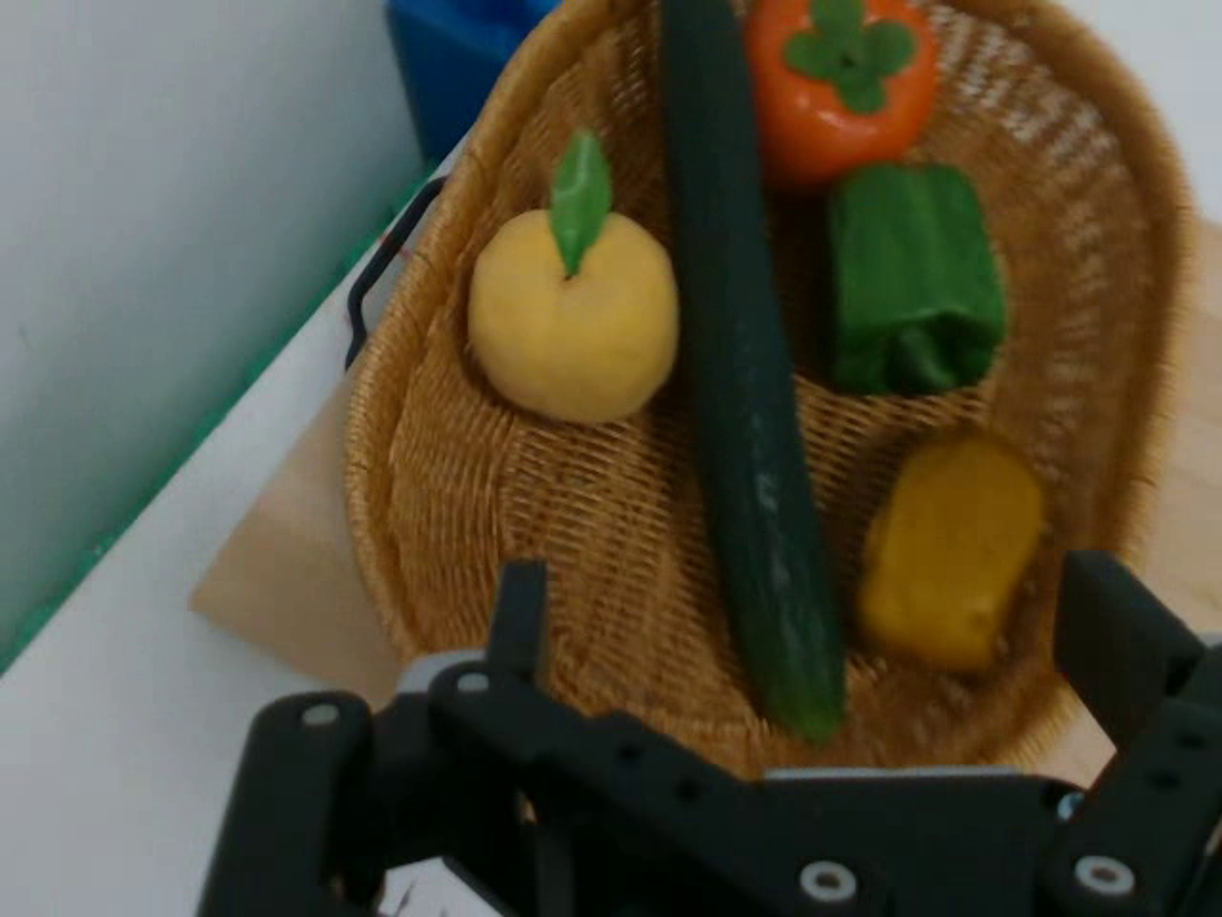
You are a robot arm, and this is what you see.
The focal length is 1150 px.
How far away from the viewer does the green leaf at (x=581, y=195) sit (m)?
Around 0.417 meters
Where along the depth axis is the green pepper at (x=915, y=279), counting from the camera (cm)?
Around 41.6 centimeters
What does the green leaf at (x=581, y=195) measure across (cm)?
Around 2.2 centimeters
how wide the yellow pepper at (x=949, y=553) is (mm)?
Around 51 millimeters
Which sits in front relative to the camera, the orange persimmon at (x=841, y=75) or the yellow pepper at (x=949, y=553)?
The yellow pepper
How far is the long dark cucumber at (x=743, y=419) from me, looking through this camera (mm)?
Around 399 millimeters
